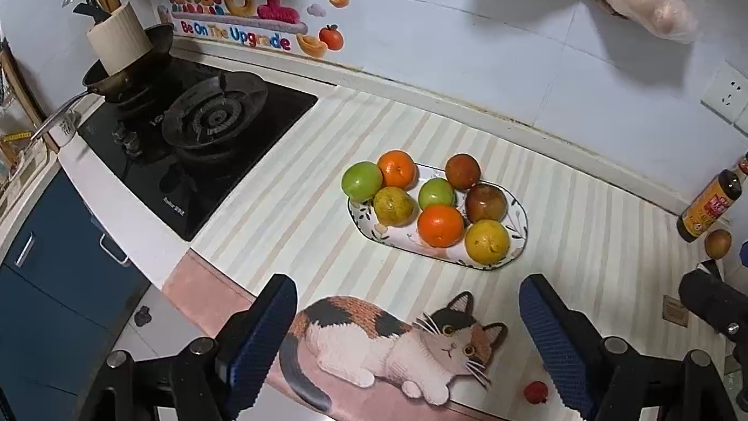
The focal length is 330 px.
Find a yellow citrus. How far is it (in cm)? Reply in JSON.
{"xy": [487, 241], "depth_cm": 42.3}
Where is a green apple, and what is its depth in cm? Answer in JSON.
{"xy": [361, 180], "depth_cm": 46.4}
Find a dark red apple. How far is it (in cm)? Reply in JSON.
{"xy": [485, 202], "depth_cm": 46.4}
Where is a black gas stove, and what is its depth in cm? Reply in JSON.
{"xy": [209, 127], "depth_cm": 58.9}
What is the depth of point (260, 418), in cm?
86.7
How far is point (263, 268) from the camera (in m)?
0.446
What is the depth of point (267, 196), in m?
0.523
